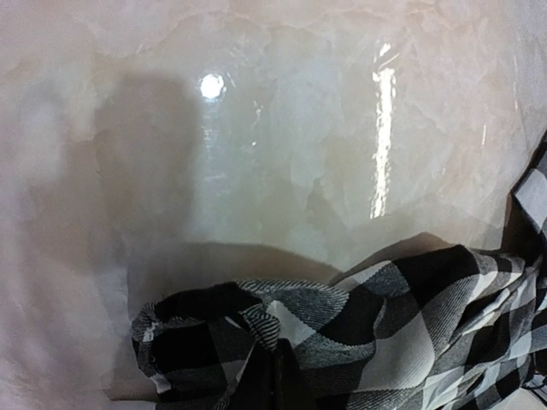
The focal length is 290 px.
1. Which sits in front relative to the camera, the spot at (x=421, y=114) or the spot at (x=405, y=374)?
spot at (x=405, y=374)
2. Give the depth of the spot at (x=431, y=259) relative to the camera. Give it in mm. Number only.
135
3. Report the depth value at the spot at (x=53, y=133). Give it in mm. Number only.
84
4. Camera-to-spot at (x=227, y=212) range (mm)? Number only.
114
5. Would you say the spot at (x=184, y=86) sits under 60 mm away from the camera?
nope
6. How far off is the spot at (x=467, y=365) from whoever took this picture (mm)? Number only.
160
